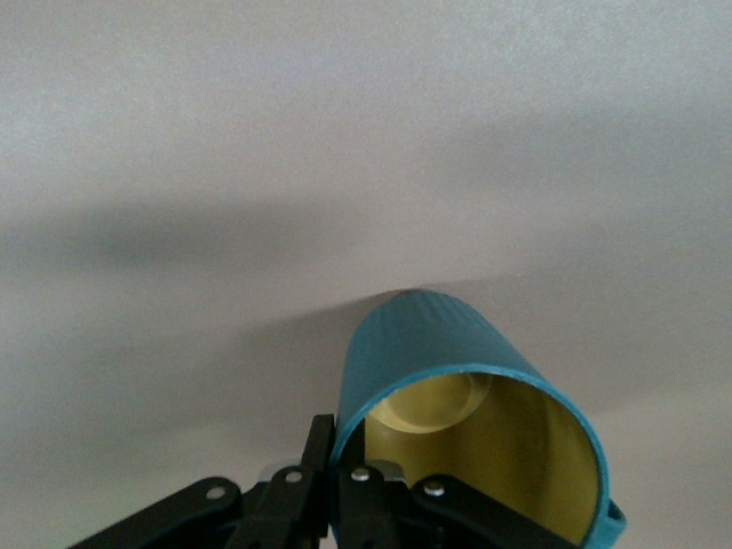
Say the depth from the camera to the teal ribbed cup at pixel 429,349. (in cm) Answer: 13.9
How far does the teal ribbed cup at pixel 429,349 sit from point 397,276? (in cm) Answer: 8.0
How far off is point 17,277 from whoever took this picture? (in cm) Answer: 20.9
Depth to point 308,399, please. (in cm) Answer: 23.5
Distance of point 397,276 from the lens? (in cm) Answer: 21.6
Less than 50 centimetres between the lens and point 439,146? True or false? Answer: true
